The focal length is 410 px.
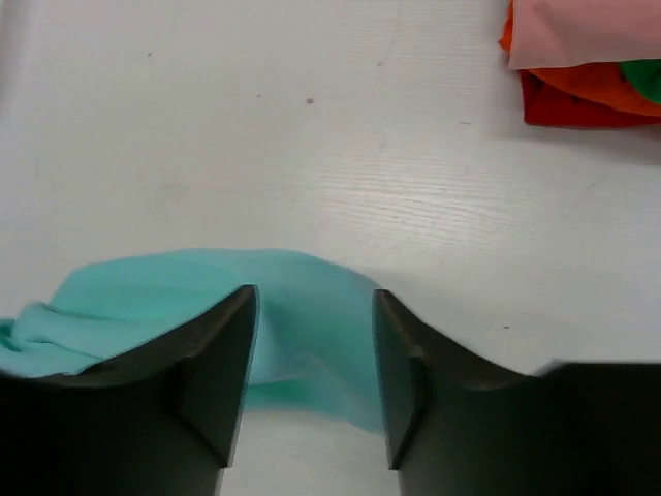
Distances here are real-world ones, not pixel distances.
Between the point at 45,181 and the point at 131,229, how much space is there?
5.77 inches

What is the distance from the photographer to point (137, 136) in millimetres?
445

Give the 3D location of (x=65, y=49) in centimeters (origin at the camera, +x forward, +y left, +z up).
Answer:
(49.4, 32.8, 25.4)

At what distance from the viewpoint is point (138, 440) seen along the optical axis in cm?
6.0

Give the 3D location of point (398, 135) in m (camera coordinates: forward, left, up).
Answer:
(0.362, -0.060, 0.106)

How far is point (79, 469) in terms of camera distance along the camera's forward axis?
0.165 ft

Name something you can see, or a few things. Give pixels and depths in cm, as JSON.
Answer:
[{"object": "green folded t-shirt", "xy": [646, 78], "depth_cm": 24.6}, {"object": "red-orange folded t-shirt", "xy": [599, 87], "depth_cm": 27.0}]

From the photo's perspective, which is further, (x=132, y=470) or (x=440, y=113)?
(x=440, y=113)

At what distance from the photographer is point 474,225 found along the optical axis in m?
0.335

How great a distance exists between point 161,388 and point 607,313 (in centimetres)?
33.3

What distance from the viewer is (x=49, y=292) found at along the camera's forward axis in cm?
45.6

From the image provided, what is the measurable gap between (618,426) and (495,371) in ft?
0.157

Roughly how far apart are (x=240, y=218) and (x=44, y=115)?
0.310 m

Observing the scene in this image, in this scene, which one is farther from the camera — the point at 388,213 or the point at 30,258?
the point at 30,258

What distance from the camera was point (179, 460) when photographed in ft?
0.246

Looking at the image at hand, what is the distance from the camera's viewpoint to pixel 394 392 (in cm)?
10.3

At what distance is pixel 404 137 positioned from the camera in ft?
1.181

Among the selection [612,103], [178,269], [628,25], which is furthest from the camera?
[178,269]
